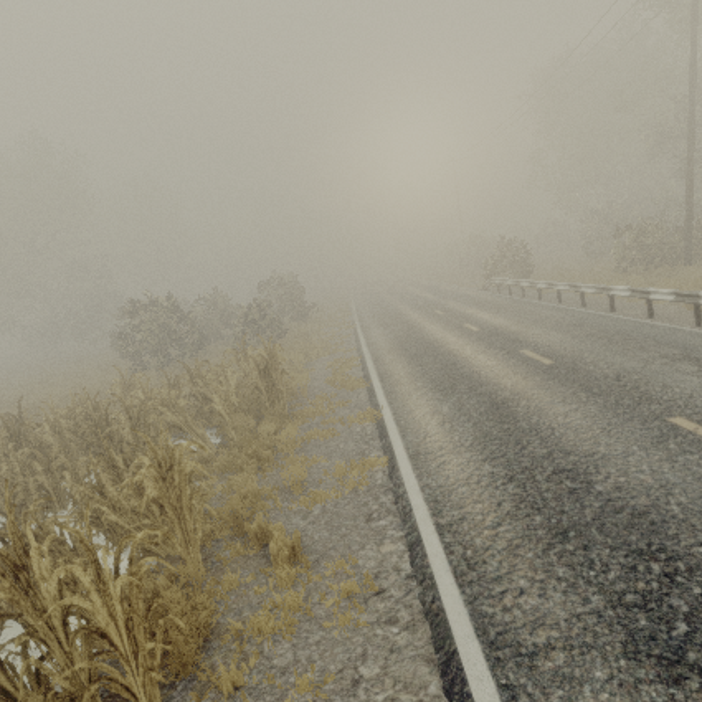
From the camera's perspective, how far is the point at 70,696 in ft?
14.0

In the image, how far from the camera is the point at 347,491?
7.58 m

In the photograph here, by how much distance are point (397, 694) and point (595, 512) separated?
2.74 meters

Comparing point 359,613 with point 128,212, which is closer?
point 359,613

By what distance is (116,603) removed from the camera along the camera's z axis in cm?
389

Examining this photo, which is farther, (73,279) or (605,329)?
(73,279)

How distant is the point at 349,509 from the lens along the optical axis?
7.05 m

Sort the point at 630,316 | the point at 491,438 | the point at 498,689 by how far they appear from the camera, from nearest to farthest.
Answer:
the point at 498,689 < the point at 491,438 < the point at 630,316

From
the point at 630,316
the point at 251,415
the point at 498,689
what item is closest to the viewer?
the point at 498,689

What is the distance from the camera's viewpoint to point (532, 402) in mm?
9036

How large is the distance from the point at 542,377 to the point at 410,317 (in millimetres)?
13639

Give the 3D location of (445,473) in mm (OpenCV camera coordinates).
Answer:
(1267, 1655, 7133)

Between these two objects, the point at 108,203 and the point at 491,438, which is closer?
the point at 491,438

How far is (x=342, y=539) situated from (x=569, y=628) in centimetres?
293

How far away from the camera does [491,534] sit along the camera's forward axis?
5433 millimetres

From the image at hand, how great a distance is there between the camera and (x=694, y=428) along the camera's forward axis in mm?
6732

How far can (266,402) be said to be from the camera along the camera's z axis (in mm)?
12247

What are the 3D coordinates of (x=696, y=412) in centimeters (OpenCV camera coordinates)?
(468, 84, 724)

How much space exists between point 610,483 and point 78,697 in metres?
5.48

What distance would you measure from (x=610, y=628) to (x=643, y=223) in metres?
23.4

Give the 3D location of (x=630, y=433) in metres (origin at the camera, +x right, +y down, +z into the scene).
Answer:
(3.66, 1.09, 6.99)
